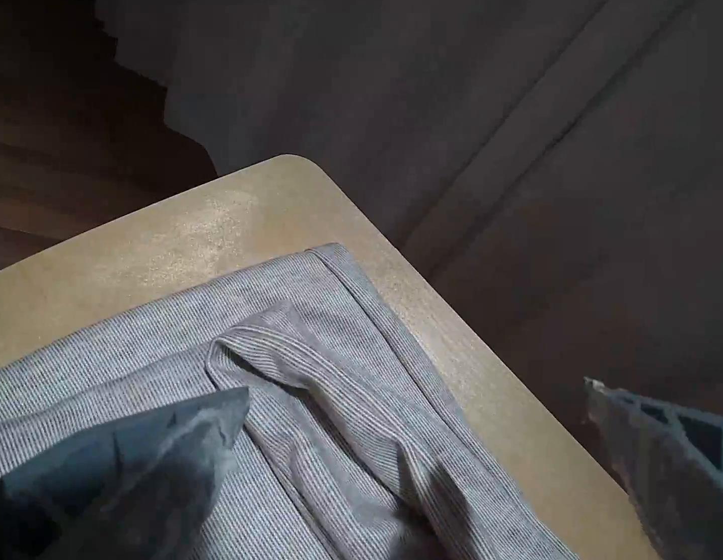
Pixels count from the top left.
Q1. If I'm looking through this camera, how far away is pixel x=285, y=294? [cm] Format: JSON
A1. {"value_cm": 23.2}

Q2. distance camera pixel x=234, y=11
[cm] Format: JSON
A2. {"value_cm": 95.4}

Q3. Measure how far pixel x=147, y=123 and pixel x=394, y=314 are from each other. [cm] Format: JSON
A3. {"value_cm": 122.9}

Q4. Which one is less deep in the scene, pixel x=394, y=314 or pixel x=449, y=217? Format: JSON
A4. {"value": "pixel x=394, y=314"}

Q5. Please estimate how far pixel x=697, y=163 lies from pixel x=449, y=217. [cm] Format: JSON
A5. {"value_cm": 41.6}

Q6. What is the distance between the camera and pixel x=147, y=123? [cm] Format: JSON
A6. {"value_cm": 125.5}

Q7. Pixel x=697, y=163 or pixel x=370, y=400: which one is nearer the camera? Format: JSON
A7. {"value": "pixel x=370, y=400"}

